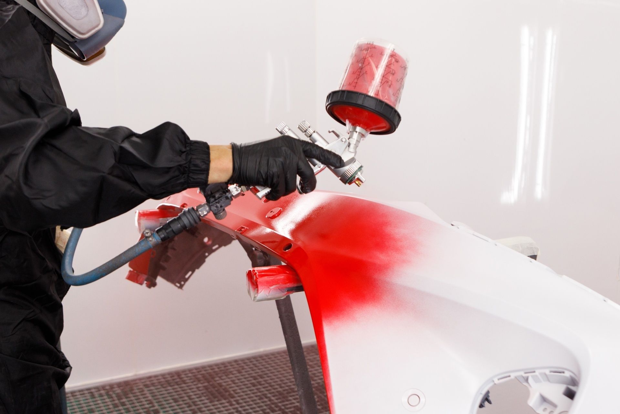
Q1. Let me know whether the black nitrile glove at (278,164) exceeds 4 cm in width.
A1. yes

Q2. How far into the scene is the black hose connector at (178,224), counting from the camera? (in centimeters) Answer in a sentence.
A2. The camera is separated from the black hose connector at (178,224) by 124.3 cm.

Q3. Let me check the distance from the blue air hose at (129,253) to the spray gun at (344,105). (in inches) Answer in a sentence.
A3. The 3D distance between the blue air hose at (129,253) and the spray gun at (344,105) comes to 17.4 in.

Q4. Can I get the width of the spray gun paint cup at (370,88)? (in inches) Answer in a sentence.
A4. From the image, the width of the spray gun paint cup at (370,88) is estimated at 3.8 in.

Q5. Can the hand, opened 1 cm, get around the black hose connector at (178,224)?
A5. no

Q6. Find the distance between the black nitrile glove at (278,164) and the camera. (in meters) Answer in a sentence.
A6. Measured from the camera, the black nitrile glove at (278,164) is 1.132 m away.

